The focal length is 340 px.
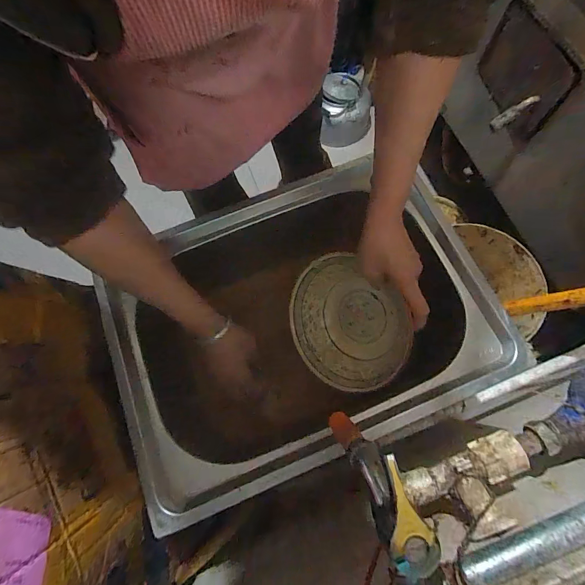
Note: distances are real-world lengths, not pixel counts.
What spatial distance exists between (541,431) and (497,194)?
0.75 meters

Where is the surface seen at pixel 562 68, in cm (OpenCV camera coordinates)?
(48.5, -40.3, 61.0)

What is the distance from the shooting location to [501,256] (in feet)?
2.77

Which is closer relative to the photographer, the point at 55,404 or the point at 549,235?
the point at 55,404

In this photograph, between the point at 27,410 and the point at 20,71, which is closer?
the point at 20,71

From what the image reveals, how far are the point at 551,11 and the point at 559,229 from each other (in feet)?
1.41

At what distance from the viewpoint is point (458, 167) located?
3.140 feet

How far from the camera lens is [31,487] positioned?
0.810ft

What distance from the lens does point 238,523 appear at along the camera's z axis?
51.2 cm

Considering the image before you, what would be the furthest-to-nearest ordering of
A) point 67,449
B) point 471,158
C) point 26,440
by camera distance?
1. point 471,158
2. point 67,449
3. point 26,440

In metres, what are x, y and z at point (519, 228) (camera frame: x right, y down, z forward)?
(0.576, -0.163, 0.860)

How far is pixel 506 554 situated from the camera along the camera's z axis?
232mm

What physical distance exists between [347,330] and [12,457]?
418mm

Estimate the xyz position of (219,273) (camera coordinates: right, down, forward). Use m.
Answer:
(-0.125, -0.033, 0.581)

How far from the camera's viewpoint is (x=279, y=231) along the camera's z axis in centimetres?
61.0

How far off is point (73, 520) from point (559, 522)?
0.36 m

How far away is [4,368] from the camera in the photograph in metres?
0.28

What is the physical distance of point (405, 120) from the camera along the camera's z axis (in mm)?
344

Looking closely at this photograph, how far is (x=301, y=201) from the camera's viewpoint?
497 mm

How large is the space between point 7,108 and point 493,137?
0.92 m

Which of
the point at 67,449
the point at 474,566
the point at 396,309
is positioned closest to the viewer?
the point at 474,566

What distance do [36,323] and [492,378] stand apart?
1.649 ft

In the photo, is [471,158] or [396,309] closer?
[396,309]
